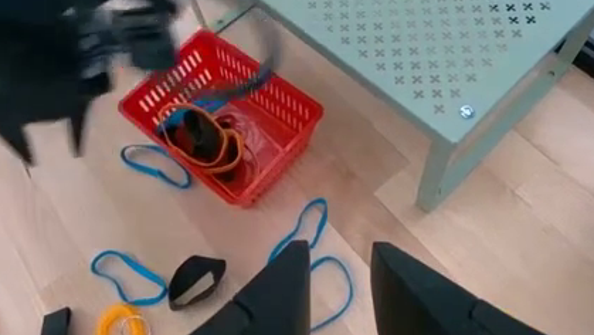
What's the distance to point (180, 115) from the camera position? Answer in cm. Answer in a sentence.
Answer:
The depth of point (180, 115) is 42.2 cm.
Point (374, 112) is it farther from camera than point (153, 40)? Return a boolean.
Answer:
true
distance camera point (444, 253)
Answer in cm. Answer in a sentence.
Answer:
Looking through the camera, point (444, 253) is about 38.1 cm away.
Depth ordering question: point (574, 44) in front of point (297, 257) relative to the camera? Return a boolean.
Answer:
false
